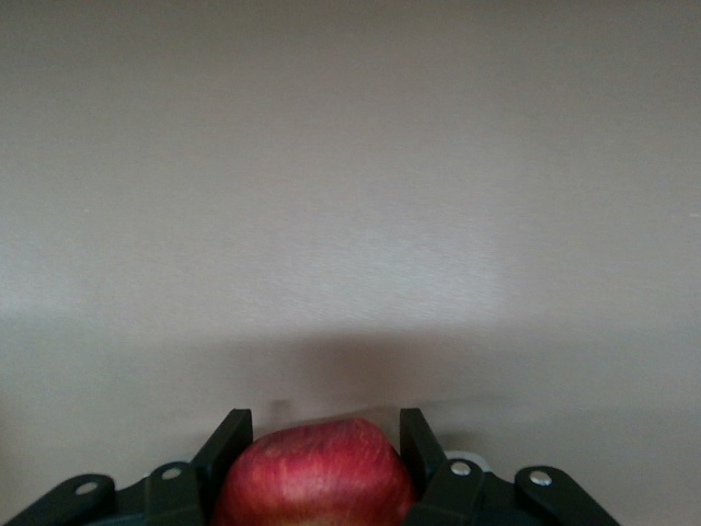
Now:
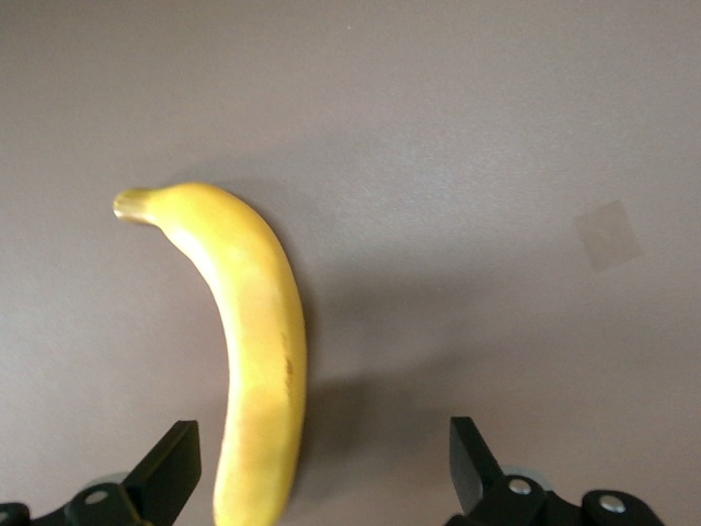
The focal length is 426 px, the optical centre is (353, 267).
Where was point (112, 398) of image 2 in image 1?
out of view
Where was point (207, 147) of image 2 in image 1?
out of view
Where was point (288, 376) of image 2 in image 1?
out of view
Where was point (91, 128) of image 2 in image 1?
out of view
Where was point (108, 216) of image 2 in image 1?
out of view
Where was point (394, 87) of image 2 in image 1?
[115, 289]
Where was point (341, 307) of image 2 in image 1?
out of view
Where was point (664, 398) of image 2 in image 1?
out of view
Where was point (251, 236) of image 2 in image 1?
out of view
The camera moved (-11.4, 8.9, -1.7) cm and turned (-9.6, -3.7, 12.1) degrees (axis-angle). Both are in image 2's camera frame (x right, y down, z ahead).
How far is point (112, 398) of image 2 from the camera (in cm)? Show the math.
Same point in image 1: out of view, so can't triangulate
Depth ≈ 23.8 cm
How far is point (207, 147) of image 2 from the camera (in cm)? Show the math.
Same point in image 1: out of view, so can't triangulate
Depth ≈ 22.5 cm
